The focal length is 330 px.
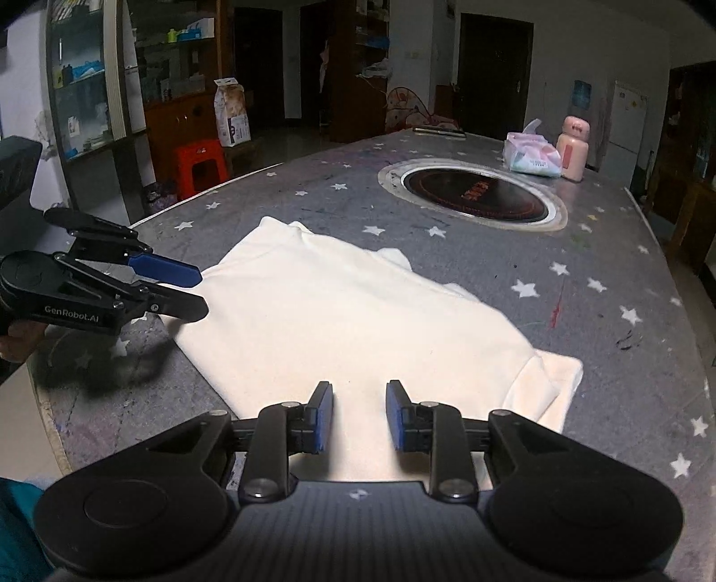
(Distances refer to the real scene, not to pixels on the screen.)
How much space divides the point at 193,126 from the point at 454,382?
92.13 inches

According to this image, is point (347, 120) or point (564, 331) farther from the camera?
point (347, 120)

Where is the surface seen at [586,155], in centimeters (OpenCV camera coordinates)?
(52.6, -35.3, 56.8)

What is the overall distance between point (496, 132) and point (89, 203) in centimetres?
466.5

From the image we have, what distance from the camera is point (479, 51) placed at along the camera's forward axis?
3.314m

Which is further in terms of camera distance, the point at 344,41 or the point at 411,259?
the point at 344,41

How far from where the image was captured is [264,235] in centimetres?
27.5

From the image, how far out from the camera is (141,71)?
1.302 metres

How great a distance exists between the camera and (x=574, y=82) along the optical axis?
9.453ft

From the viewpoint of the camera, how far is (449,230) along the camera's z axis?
13.95 inches

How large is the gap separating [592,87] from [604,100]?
22.7cm

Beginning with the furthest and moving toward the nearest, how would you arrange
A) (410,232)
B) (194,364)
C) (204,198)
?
(204,198), (410,232), (194,364)

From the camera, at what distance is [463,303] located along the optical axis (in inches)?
8.41

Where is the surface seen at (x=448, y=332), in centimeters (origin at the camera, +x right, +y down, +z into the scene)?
(5.5, 1.4, 19.6)

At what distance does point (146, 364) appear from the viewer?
0.648ft

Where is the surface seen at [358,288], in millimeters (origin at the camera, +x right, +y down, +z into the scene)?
(0, -14, 228)

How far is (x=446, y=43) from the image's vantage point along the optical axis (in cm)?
322.7

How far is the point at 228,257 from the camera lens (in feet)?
0.848

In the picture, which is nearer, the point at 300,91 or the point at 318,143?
the point at 318,143

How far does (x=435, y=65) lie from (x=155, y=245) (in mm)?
4331

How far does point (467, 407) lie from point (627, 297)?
0.266m

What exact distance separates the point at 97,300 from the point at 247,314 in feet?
0.323

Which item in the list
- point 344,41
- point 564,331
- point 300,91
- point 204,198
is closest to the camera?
point 564,331
